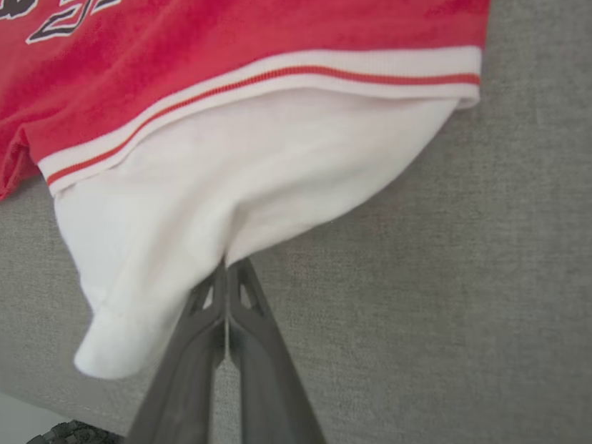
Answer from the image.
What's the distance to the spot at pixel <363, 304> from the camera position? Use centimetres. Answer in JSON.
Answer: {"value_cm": 12.3}
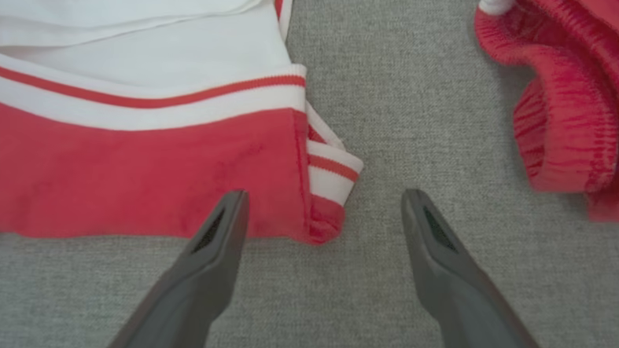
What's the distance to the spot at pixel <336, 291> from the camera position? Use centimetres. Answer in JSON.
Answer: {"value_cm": 12.4}
